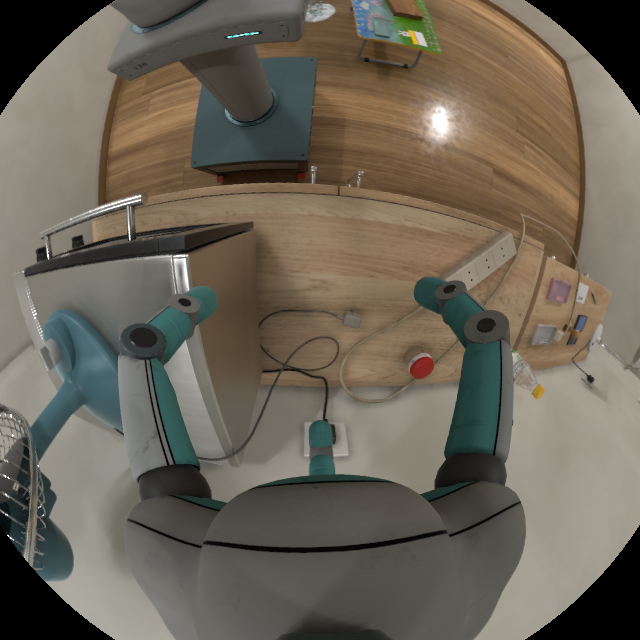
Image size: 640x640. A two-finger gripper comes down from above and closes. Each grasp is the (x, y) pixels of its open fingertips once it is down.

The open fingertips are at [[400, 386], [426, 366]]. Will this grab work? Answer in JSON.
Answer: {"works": false, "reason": "finger_hits_object"}

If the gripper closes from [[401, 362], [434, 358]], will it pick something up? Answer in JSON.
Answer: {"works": true}

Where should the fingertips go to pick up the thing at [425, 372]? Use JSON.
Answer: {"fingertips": [[403, 371], [432, 351]]}

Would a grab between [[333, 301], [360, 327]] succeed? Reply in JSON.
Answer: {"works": true}

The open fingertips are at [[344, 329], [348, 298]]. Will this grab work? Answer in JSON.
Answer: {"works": true}

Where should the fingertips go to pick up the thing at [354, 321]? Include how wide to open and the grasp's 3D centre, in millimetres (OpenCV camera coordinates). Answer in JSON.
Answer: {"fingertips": [[343, 327], [354, 301]], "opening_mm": 60, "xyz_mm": [58, -10, 457]}

